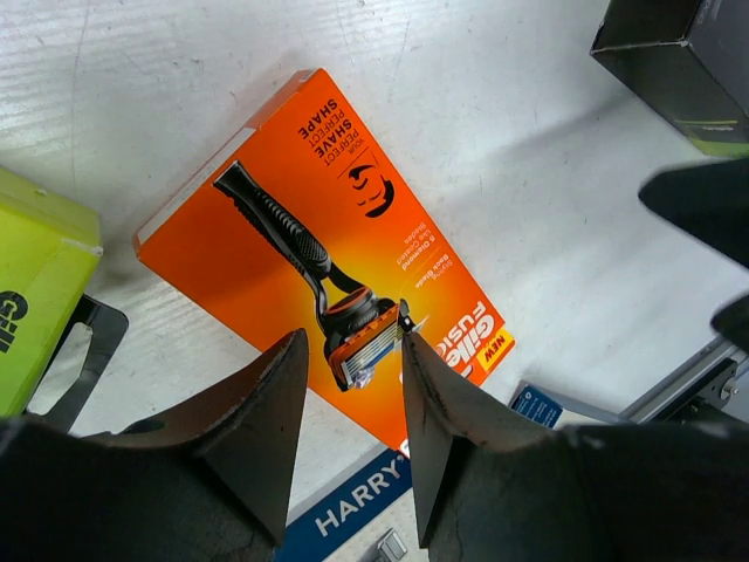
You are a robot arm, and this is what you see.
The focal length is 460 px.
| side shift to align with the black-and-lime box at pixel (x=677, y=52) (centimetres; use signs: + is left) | -16.3 |
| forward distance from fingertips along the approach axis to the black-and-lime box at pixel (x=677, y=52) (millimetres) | 168 |
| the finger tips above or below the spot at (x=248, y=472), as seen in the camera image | above |
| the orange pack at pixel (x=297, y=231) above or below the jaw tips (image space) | above |
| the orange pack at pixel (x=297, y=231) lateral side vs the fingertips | left |
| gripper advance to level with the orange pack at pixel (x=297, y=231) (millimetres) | 57 |
